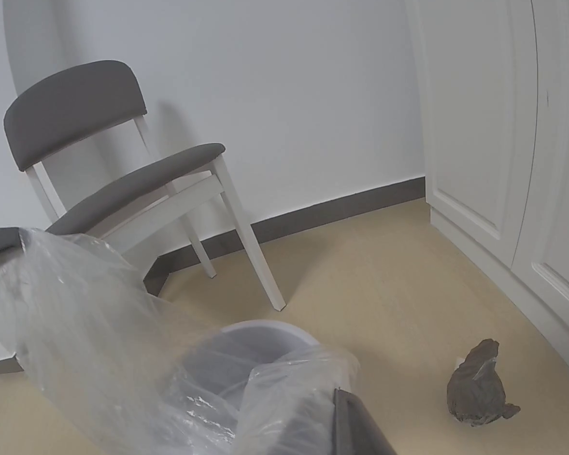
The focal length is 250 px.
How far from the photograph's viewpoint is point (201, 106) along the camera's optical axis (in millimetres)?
805

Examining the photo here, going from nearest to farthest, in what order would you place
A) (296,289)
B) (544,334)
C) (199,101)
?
(544,334) < (296,289) < (199,101)

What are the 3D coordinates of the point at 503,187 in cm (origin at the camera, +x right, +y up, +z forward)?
(42.4, 9.7, 38.1)

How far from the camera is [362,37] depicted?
70.7cm

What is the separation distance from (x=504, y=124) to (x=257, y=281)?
0.768 m

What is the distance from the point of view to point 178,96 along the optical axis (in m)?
0.786

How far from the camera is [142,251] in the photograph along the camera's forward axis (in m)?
0.942

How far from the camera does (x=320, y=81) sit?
77.9 centimetres

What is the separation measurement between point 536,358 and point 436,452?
276 mm

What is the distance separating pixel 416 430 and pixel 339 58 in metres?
1.002

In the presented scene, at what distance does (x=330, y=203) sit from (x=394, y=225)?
260 mm

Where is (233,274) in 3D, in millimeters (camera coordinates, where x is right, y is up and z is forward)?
(-186, -165, 892)

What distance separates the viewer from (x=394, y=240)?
76.3cm

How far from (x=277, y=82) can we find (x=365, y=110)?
0.311 m

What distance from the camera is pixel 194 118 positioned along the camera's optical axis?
820 millimetres

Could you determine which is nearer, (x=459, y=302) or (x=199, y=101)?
(x=459, y=302)

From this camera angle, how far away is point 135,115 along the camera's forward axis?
2.191ft

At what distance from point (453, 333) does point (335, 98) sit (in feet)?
2.580

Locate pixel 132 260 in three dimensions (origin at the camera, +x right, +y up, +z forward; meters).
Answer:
(-0.573, -0.105, 0.874)

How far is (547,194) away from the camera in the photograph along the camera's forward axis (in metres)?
0.269

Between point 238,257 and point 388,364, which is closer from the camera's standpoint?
point 388,364

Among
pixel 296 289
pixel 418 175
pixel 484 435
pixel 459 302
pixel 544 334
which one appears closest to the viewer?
pixel 484 435

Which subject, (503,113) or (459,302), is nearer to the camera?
(503,113)
